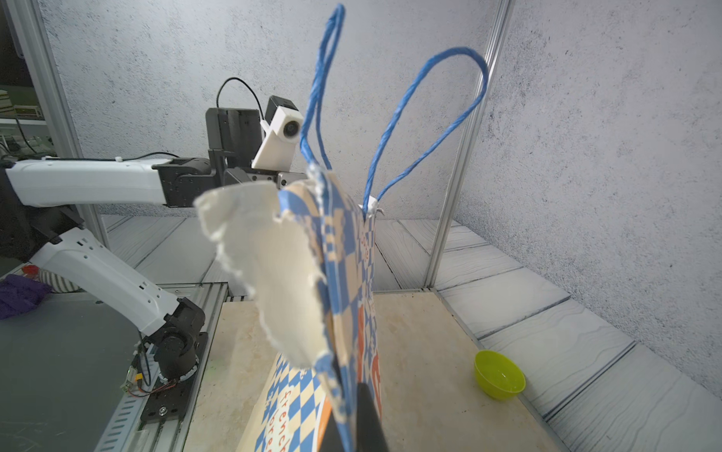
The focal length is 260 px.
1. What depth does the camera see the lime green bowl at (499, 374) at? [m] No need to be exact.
0.61 m, roughly.
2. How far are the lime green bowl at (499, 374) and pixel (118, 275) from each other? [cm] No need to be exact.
My estimate is 79 cm.
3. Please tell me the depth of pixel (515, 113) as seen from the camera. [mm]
Around 680 mm.
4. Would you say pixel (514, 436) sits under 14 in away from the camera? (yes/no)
no
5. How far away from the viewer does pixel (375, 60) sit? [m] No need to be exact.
Somewhere near 0.66 m.
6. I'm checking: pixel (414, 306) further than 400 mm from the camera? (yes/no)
yes
